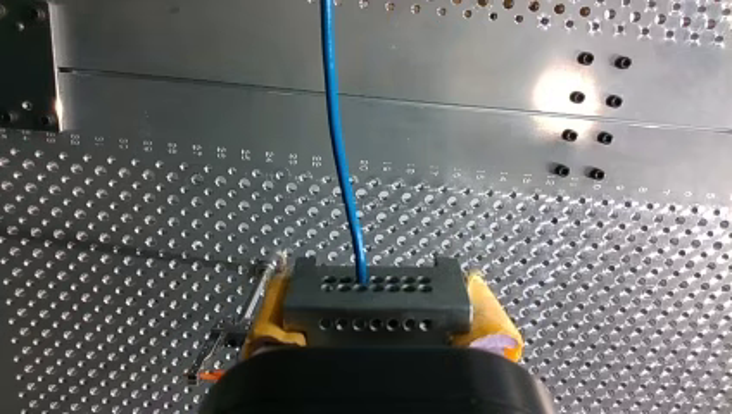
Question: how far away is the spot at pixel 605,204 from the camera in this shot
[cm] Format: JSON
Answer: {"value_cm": 45.2}

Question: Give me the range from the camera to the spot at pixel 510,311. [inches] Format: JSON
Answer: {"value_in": 19.0}

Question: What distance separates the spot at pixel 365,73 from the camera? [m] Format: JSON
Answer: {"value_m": 0.416}

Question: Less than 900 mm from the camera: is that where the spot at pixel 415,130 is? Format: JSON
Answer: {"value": true}

